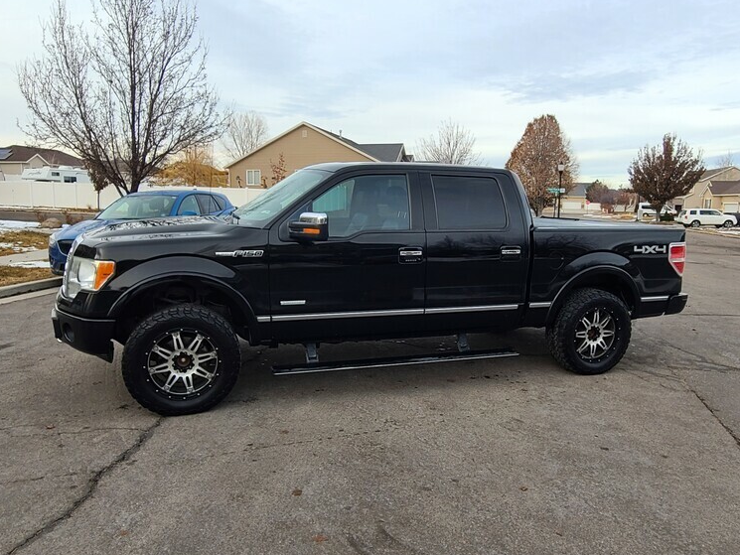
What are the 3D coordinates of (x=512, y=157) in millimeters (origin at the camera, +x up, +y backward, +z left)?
(13530, -60062, -15986)

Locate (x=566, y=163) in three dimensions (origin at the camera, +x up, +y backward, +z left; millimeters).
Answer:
(11528, -53799, -19843)

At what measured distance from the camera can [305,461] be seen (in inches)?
139

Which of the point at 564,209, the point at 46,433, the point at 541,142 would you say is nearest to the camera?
the point at 46,433

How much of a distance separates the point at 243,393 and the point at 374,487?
6.16 feet

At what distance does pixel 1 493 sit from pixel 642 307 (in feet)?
18.0

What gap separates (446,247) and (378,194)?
76 cm

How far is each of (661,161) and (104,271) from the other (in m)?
53.7

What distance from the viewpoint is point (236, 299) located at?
428 centimetres

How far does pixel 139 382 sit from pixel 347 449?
167 centimetres

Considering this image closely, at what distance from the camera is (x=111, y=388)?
15.6 feet

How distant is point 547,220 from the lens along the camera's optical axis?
600 centimetres

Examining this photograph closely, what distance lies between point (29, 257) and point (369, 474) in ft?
38.1

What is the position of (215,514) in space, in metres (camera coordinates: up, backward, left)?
(-1.29, -2.94, 0.84)

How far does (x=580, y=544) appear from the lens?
272 cm

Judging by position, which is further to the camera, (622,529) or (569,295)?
(569,295)

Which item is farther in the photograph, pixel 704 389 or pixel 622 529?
pixel 704 389

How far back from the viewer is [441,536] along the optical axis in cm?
276

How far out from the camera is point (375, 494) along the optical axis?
10.3ft

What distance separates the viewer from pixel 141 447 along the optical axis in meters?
3.70

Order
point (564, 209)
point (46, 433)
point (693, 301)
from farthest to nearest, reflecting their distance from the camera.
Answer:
point (564, 209) > point (693, 301) > point (46, 433)

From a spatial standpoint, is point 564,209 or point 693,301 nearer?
point 693,301

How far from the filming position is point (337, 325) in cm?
456
